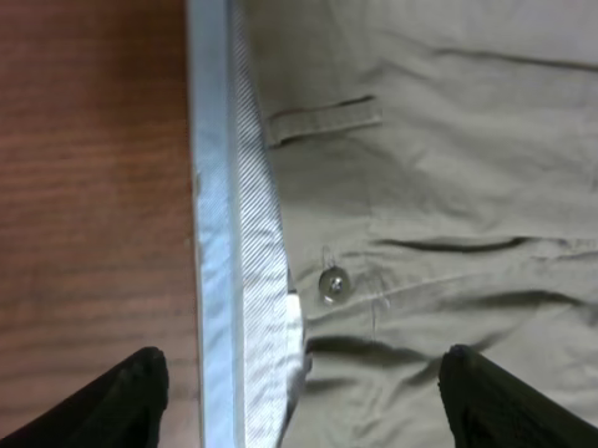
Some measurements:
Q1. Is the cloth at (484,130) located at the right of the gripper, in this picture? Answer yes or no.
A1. yes

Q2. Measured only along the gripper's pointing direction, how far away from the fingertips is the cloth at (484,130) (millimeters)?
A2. ~142 millimeters

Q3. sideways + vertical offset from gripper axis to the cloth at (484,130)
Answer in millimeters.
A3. right by 94 millimeters, up by 24 millimeters

